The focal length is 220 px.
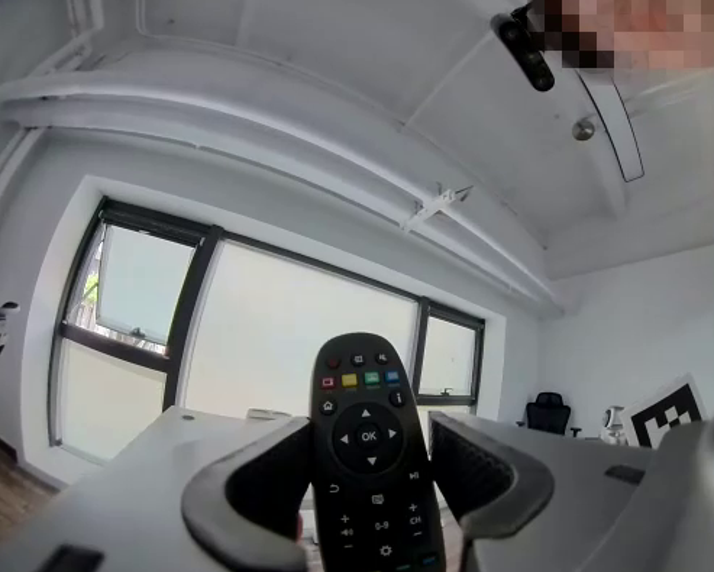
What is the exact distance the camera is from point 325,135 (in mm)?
834

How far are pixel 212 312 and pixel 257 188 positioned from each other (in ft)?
2.593

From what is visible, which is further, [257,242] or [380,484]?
[257,242]

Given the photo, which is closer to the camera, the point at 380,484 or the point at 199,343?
the point at 380,484

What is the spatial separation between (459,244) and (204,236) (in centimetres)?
164.8

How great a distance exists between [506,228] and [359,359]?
2.669 meters

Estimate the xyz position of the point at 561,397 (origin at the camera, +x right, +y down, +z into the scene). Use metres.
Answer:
(2.318, 1.203, 1.696)

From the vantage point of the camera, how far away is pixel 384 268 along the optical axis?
1.462 meters

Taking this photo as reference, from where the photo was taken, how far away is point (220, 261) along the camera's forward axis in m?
1.322

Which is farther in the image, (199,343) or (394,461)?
(199,343)

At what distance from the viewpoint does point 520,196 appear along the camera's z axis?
217.9 cm

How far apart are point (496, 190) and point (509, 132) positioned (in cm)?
70.7

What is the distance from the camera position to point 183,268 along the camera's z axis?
1198 millimetres

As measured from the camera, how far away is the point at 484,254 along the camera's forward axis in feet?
4.733

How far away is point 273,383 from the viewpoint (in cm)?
128.3

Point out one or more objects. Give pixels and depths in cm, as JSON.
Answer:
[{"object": "remote control", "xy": [372, 480], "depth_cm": 7.8}]

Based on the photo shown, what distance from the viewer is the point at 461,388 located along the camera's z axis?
6.312 ft

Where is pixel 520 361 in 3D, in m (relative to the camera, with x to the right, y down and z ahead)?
(1.817, 0.799, 1.968)
